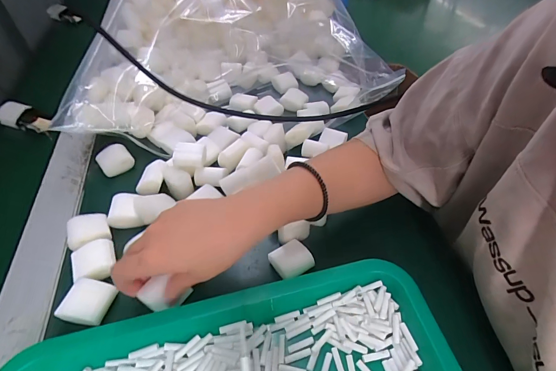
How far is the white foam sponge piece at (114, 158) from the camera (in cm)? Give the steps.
Edge pixels: (101, 169), (129, 151)
Actual span ~ 4.2 cm
Span in pixels = sqrt((129 - 101)**2 + (169 - 151)**2) = 33 px
Focal length ~ 320 px
Distance = focal length * actual span / span in pixels = 320 * 4.2 / 33 = 40.7 cm
